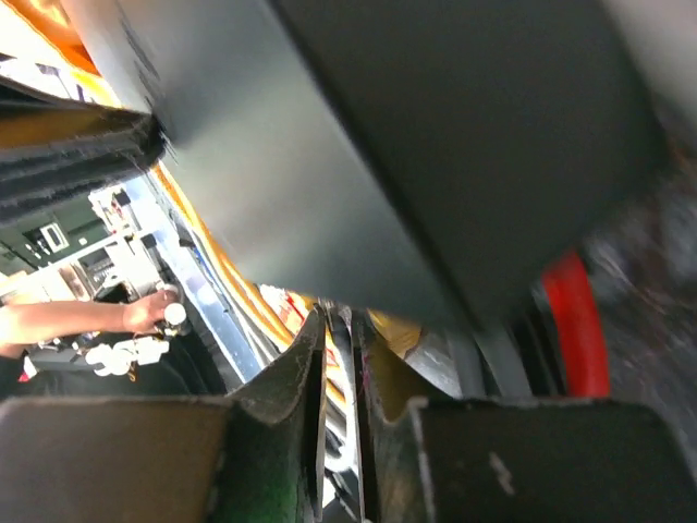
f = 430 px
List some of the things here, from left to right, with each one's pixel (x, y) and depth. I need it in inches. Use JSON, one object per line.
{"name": "black box", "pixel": [428, 162], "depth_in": 1.8}
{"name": "red tube", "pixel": [567, 288], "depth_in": 2.6}

